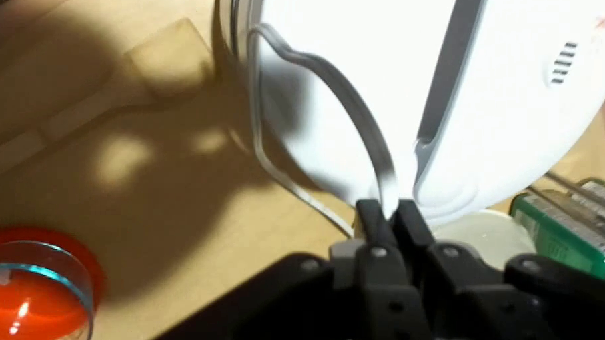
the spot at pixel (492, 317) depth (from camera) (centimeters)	9.5
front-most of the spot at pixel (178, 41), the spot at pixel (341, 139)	spot at pixel (341, 139)
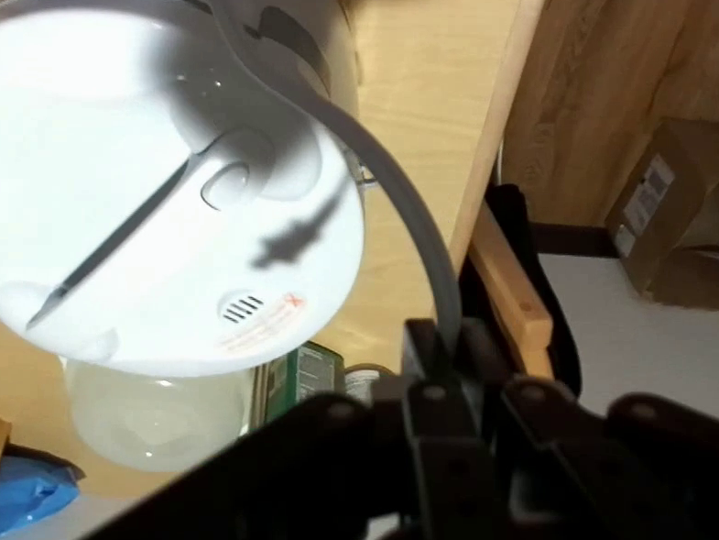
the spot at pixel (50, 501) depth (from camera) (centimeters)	91.8
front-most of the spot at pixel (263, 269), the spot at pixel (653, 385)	spot at pixel (263, 269)
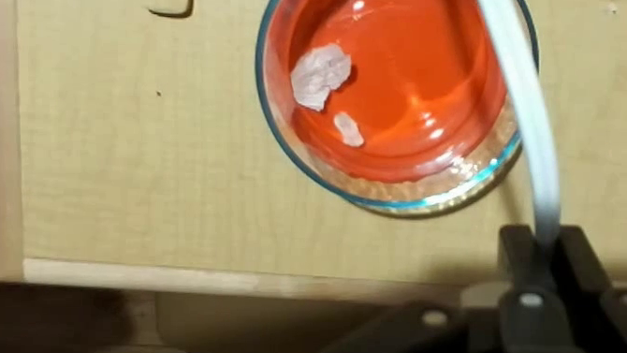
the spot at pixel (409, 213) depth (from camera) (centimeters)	45.9
